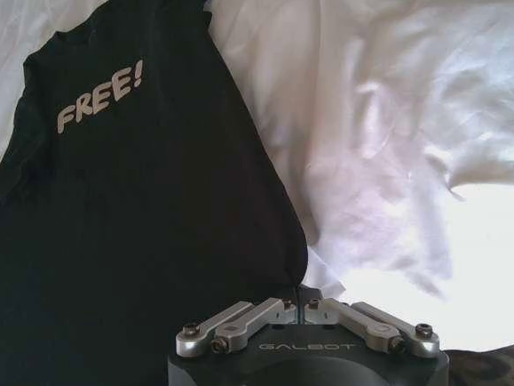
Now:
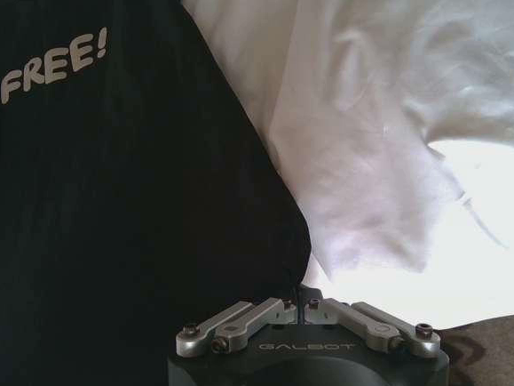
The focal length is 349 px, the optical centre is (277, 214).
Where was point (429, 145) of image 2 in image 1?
[452, 190]
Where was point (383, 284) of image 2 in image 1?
[417, 317]
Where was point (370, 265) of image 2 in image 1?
[403, 301]
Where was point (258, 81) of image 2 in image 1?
[287, 131]
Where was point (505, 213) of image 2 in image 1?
out of view
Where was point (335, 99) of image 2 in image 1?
[360, 148]
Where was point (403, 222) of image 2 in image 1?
[432, 262]
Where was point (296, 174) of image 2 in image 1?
[328, 219]
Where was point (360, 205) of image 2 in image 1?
[390, 247]
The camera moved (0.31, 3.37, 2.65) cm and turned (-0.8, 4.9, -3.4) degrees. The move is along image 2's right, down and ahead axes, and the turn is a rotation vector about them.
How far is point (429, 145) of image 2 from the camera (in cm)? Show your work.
In image 1: (452, 190)
Lens distortion: small
Without the rotation = (452, 190) rotated by (0.8, -4.9, 3.4) degrees = (417, 195)
Parallax in y = 195 - 145 = 50 px
Pixels from centre = 195 - 214 = -19 px
Depth = (focal length · move down - pixels from centre · move ahead) / parallax = (349 · 3.37 - (-19) · 2.65) / 50 = (1176.13 - (-50.35)) / 50 = 1226.48 / 50 = 24.5 cm
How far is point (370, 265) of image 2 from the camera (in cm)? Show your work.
In image 1: (403, 301)
Lens distortion: small
Without the rotation = (403, 301) rotated by (0.8, -4.9, 3.4) degrees = (365, 300)
Parallax in y = 300 - 265 = 35 px
Pixels from centre = 300 - 214 = 86 px
Depth = (focal length · move down - pixels from centre · move ahead) / parallax = (349 · 3.37 - 86 · 2.65) / 35 = (1176.13 - 227.9) / 35 = 948.23 / 35 = 27.1 cm
